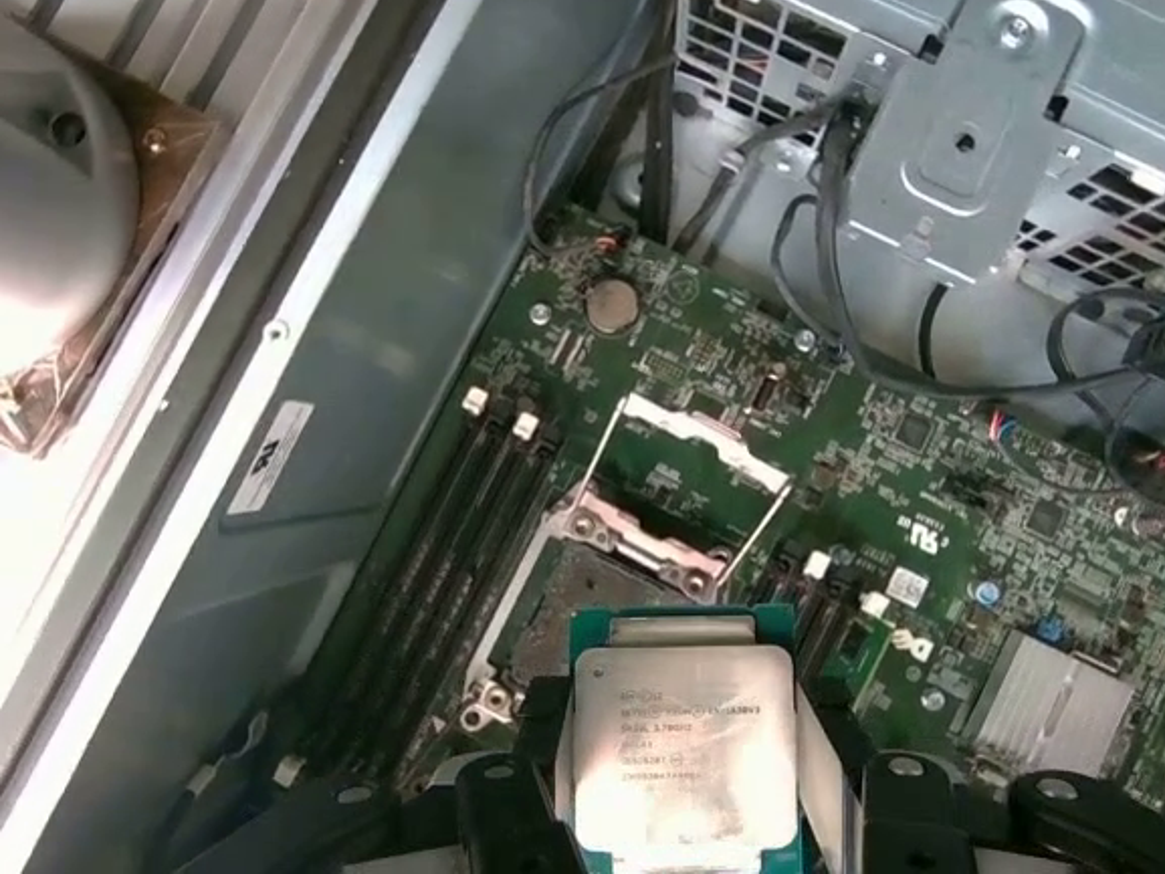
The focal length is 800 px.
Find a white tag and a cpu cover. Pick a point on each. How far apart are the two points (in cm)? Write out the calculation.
White tag: pixel (269, 453), depth: about 19.3 cm
Cpu cover: pixel (707, 437), depth: about 30.1 cm
Difference in the image plane: about 11.5 cm
Depth difference = 30.1 - 19.3 = 10.8 cm
Total distance = sqrt(difference in the image plane^2 + depth difference^2) = sqrt(11.5^2 + 10.8^2) = 15.8 cm
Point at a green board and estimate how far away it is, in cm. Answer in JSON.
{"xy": [970, 511], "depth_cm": 29.8}
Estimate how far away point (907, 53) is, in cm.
22.8
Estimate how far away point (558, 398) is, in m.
0.303
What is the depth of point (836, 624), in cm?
28.8
